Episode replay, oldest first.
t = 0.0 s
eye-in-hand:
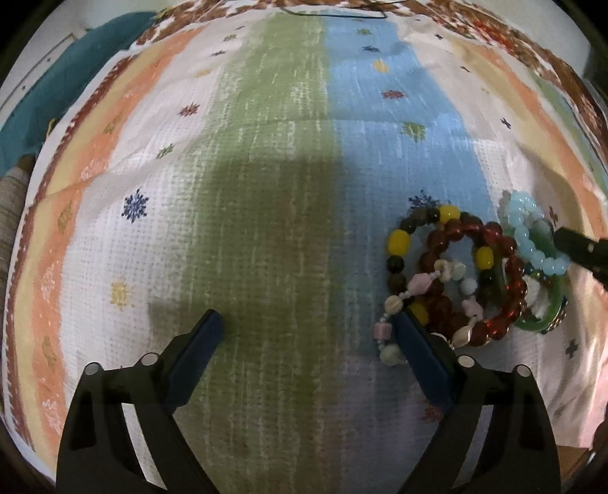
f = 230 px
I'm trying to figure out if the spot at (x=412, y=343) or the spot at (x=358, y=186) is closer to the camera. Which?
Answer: spot at (x=412, y=343)
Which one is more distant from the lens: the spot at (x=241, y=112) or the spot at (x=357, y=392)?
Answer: spot at (x=241, y=112)
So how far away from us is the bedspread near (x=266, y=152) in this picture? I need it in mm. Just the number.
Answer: 137
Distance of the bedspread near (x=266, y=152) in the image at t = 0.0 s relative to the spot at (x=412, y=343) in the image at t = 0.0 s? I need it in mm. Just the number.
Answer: 132
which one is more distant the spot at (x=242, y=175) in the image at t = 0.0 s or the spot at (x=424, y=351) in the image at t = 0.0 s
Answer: spot at (x=242, y=175) in the image at t = 0.0 s
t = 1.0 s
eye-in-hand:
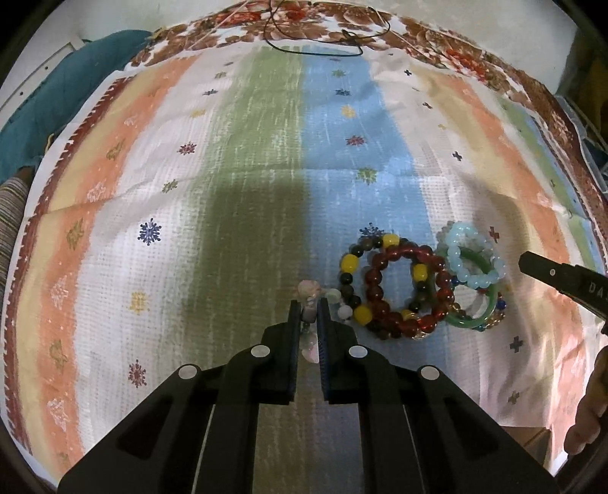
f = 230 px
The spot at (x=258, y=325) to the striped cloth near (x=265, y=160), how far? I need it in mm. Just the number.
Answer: 149
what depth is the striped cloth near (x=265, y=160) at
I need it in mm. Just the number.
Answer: 209
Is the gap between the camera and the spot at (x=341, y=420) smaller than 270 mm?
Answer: yep
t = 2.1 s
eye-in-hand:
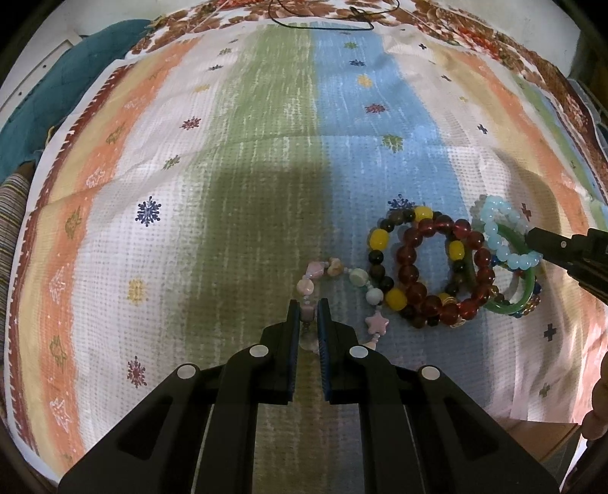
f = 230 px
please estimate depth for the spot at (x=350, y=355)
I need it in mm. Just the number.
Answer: 71
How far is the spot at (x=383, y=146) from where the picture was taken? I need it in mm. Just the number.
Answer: 167
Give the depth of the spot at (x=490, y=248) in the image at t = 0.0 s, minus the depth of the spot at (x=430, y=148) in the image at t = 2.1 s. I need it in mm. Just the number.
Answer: -60
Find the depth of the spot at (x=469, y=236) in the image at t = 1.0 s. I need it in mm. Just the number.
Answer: 183
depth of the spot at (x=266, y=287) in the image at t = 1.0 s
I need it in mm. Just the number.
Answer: 161
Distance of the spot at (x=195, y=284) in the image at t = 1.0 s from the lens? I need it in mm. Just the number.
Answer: 156
